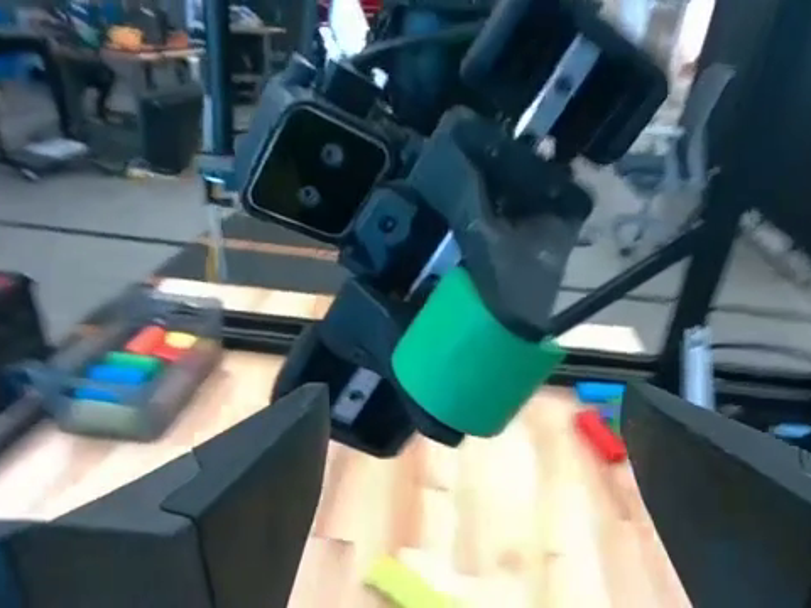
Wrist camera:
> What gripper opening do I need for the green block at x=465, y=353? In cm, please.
~3.6 cm.
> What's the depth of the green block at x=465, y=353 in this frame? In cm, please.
~13.3 cm.
